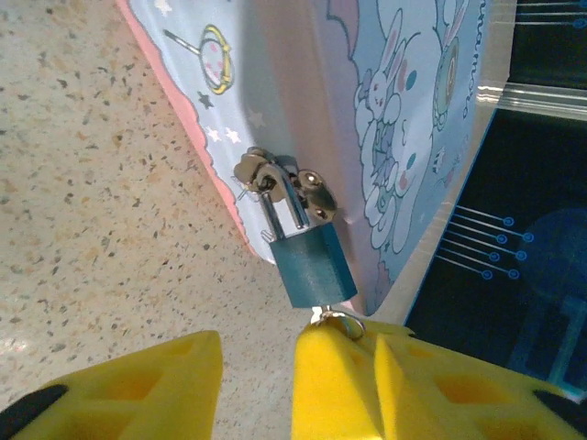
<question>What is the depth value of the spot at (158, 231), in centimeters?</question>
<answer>About 14.7 cm</answer>
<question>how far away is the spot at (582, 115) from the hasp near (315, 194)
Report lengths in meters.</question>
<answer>About 0.782 m</answer>
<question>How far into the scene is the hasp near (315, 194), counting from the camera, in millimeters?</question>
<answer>About 108 mm</answer>
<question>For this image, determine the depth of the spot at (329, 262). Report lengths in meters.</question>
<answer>About 0.108 m</answer>
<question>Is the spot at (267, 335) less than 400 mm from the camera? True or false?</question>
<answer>True</answer>
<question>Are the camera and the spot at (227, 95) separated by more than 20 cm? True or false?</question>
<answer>False</answer>
